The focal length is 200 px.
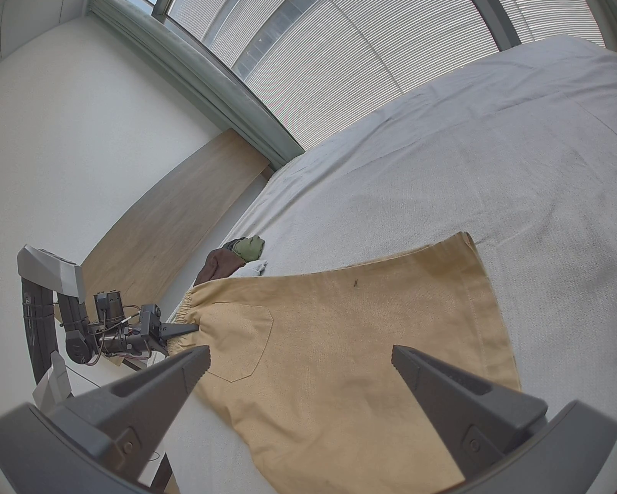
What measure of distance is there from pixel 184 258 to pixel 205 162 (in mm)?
593

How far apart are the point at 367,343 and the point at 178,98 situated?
1.732 metres

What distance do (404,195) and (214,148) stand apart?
124.0 centimetres

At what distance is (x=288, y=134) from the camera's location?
3.944 ft

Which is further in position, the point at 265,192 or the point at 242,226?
the point at 265,192

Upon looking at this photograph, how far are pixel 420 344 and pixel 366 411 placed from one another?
0.076 meters

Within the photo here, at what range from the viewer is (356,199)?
38.9 centimetres

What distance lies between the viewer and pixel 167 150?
960 millimetres

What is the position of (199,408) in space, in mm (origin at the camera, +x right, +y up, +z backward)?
(-192, -291, -264)

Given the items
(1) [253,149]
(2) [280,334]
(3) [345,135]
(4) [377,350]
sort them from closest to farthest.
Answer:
(4) [377,350]
(2) [280,334]
(3) [345,135]
(1) [253,149]

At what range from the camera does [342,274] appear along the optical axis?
0.832 feet

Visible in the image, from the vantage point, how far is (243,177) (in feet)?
3.984

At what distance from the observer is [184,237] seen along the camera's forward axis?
90.1 centimetres

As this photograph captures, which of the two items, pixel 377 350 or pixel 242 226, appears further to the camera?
pixel 242 226

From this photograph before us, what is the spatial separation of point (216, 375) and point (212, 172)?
114.3cm

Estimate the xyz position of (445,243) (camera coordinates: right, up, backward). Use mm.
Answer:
(132, 4, -170)

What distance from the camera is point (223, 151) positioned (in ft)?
3.790

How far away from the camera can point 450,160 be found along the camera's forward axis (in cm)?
26.8

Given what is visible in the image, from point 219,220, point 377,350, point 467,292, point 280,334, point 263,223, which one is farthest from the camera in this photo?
point 219,220

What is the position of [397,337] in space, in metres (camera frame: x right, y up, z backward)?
(0.085, -0.086, -0.171)

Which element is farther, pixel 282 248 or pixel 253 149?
pixel 253 149

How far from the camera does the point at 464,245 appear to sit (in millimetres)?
158

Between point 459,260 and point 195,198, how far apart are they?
45.40 inches
